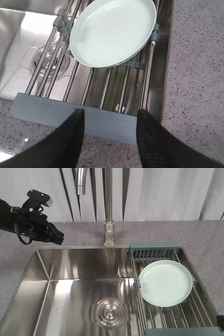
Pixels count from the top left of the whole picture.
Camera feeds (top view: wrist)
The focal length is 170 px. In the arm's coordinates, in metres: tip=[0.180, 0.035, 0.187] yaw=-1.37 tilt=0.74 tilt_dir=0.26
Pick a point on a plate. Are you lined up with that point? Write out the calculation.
Plate: pixel (112, 31)
Spot straight below the gripper: (113, 131)
Error right in the image ≈ -0.005 m
Error up in the image ≈ 0.207 m
Image right, in the arm's axes = (cos(yaw), sin(yaw)) = (cos(-1.37), sin(-1.37)) = (0.199, -0.980)
Image up, in the arm's axes = (-sin(yaw), cos(yaw)) = (0.980, 0.199)
Move = error right × image right + error up × image up = -0.005 × (0.199, -0.980) + 0.207 × (0.980, 0.199) = (0.202, 0.046) m
Target = tip + move = (0.180, 0.035) + (0.202, 0.046) = (0.382, 0.081) m
Distance to move = √(0.202² + 0.046²) = 0.207 m
Lined up (within 0.02 m)? 0.207 ≥ 0.02, so no
